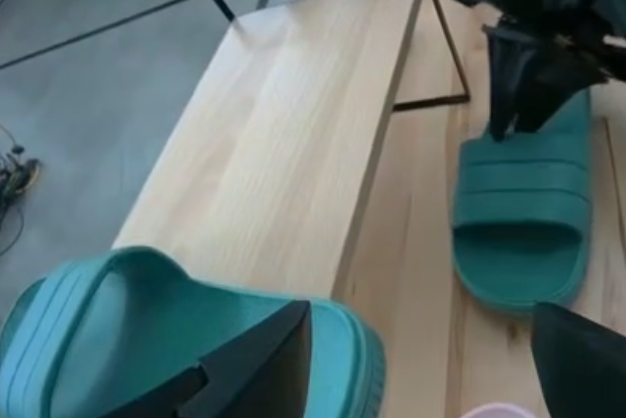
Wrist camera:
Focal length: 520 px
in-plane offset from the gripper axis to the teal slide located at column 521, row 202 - 9.6 cm to the right, then 5.3 cm down
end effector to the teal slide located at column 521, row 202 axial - 26.8 cm
